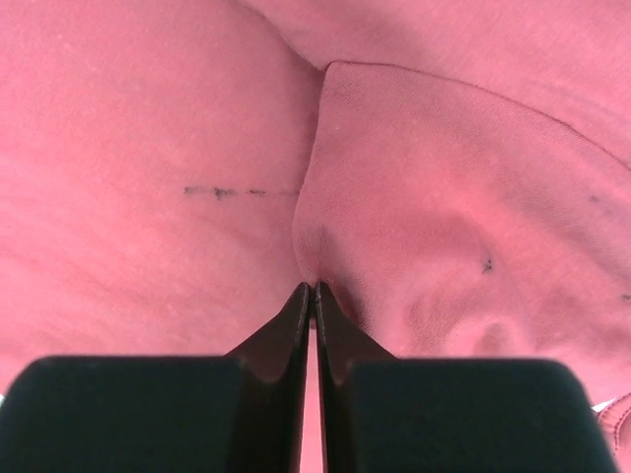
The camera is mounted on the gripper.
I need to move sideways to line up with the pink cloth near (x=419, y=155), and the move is 3.9 cm to the right.
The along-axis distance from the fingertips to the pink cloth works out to 3.2 cm.
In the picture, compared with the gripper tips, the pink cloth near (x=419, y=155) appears higher.
